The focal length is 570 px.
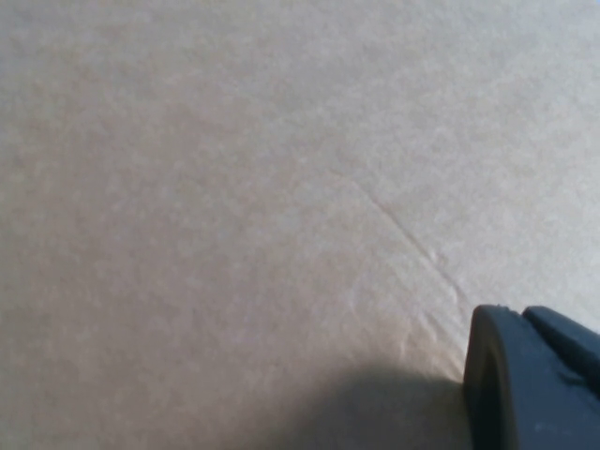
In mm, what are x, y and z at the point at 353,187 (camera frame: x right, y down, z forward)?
(14, -11, 151)

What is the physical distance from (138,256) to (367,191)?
0.061 m

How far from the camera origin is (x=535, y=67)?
19.7 centimetres

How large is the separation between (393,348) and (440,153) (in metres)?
0.063

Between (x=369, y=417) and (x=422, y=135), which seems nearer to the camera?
(x=369, y=417)

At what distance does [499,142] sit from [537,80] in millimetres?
39

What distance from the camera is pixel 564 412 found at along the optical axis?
80 mm

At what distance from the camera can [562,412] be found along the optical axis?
80 mm

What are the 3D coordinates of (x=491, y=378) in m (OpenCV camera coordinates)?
(0.033, 0.026, 0.101)

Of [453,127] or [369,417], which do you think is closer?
[369,417]

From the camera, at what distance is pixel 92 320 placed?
120 mm

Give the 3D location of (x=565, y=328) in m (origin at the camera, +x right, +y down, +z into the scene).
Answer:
(0.049, 0.018, 0.106)

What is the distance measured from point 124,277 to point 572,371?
0.090 m

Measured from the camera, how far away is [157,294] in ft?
0.409

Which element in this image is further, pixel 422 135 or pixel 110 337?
pixel 422 135

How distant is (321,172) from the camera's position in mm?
151

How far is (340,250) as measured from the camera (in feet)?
0.457

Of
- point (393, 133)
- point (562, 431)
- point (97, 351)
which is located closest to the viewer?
point (562, 431)

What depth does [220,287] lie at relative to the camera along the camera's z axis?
0.421 ft

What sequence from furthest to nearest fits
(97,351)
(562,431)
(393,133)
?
1. (393,133)
2. (97,351)
3. (562,431)

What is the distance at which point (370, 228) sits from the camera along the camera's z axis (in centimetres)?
14.5

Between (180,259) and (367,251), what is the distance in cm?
4.5

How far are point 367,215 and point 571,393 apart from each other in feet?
0.233
